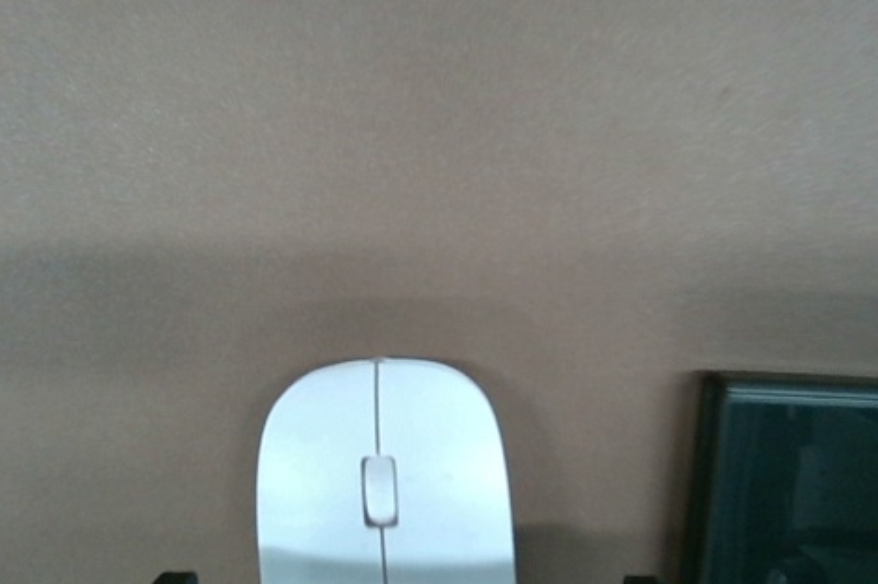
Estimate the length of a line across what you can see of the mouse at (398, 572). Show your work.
True size: about 5.6 cm
Edges: (258, 580), (514, 567)
Size in pixels = sqrt((514 - 258)^2 + (580 - 567)^2) = 256 px
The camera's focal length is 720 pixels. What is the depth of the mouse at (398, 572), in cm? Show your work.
Depth = focal length * true size / size in pixels = 720 * 5.6 / 256 = 15.7 cm
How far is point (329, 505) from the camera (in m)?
0.153
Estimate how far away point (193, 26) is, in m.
0.156
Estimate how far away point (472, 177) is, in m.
0.160
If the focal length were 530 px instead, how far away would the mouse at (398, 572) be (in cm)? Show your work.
Depth = focal length * true size / size in pixels = 530 * 5.6 / 256 = 11.6 cm
